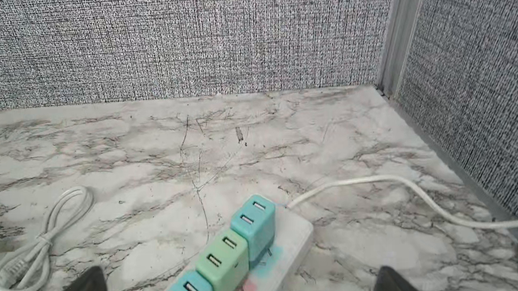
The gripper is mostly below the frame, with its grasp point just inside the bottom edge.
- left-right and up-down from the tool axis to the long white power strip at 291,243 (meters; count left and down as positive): [-0.045, 0.124]
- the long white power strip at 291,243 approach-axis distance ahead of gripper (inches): 5.1
